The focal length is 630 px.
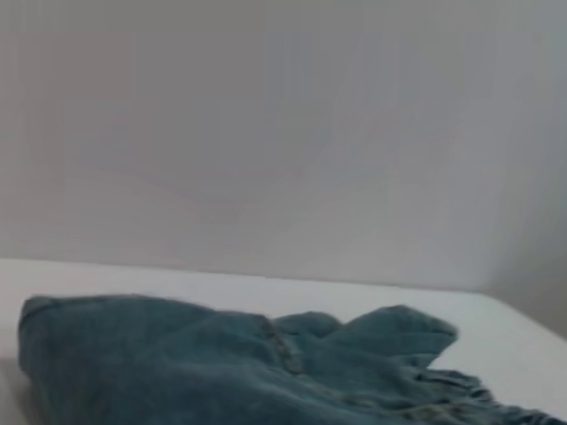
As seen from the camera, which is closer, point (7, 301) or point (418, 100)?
point (7, 301)

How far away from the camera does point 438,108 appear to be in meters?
0.440

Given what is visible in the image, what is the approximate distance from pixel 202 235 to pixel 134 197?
1.97 inches

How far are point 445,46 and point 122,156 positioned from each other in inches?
8.63

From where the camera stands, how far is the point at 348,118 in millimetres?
409

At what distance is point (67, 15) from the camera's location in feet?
1.022

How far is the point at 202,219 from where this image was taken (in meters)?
0.390

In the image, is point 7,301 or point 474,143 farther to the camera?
point 474,143

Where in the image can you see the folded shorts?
(225,394)

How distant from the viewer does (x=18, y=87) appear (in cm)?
31.0

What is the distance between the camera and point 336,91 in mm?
397

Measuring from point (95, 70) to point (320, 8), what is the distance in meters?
0.131

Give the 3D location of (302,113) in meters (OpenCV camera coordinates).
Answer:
(0.012, -0.061, 0.393)

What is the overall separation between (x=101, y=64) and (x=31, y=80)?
0.120 ft

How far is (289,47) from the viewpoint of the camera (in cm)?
37.0

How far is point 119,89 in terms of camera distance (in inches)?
13.34

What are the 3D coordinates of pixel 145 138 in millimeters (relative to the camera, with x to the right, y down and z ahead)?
(-78, -42, 357)

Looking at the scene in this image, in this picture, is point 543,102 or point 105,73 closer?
point 105,73
